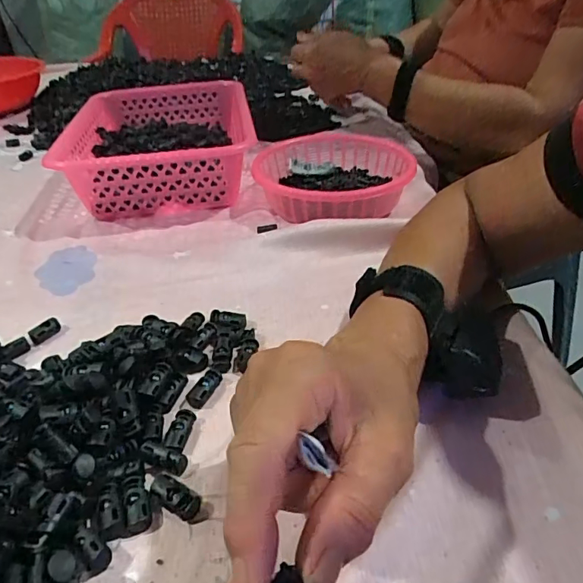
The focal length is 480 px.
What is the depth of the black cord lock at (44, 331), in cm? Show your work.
Endpoints: (30, 339), (59, 322)
True size ~ 2.7 cm
Size in pixels = sqrt((59 - 30)**2 + (339 - 322)**2) = 34 px
Depth = focal length * true size / size in pixels = 480 * 2.7 / 34 = 38.1 cm
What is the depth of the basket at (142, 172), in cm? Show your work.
Endpoints: (43, 163), (257, 139)
True size ~ 27.7 cm
Size in pixels = sqrt((257 - 43)**2 + (163 - 139)**2) = 215 px
Depth = focal length * true size / size in pixels = 480 * 27.7 / 215 = 61.8 cm
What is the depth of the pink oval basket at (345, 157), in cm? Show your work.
Endpoints: (251, 173), (416, 162)
True size ~ 18.5 cm
Size in pixels = sqrt((416 - 251)**2 + (173 - 162)**2) = 165 px
Depth = focal length * true size / size in pixels = 480 * 18.5 / 165 = 53.8 cm
